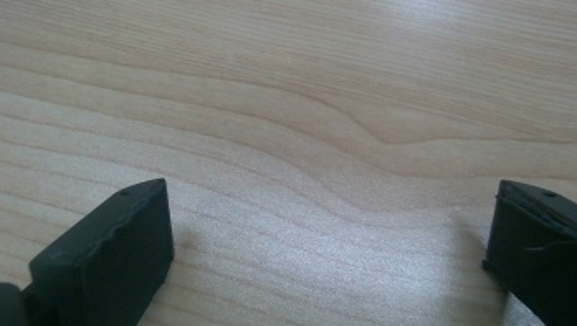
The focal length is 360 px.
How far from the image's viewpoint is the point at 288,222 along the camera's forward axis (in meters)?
0.103

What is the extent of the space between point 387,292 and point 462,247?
0.025m

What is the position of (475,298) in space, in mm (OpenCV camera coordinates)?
(49, 36, 91)

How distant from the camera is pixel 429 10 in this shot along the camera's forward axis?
146mm

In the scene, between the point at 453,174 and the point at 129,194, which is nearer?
the point at 129,194

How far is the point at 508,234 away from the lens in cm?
7.8

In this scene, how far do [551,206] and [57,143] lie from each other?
0.452 feet

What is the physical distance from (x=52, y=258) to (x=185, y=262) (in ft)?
0.143

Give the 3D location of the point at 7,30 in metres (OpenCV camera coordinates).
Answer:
(-0.110, -0.052, 0.145)

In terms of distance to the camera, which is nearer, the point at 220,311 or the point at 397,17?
the point at 220,311

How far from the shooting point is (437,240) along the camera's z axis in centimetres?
9.9

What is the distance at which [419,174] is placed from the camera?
10.9 centimetres

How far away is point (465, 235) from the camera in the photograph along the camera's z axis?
0.326 feet

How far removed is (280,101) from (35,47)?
0.098 metres

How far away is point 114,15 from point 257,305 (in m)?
0.128

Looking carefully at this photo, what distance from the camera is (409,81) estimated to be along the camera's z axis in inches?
5.01

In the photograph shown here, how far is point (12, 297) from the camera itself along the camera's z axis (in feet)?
0.175

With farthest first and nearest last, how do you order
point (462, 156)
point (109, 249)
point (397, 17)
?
point (397, 17) > point (462, 156) > point (109, 249)

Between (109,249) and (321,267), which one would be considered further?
(321,267)

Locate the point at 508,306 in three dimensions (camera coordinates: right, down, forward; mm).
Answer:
(57, 37, 90)

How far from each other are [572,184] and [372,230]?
64 mm

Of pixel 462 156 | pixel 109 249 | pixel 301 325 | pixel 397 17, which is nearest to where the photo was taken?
pixel 109 249

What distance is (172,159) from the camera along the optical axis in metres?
0.114
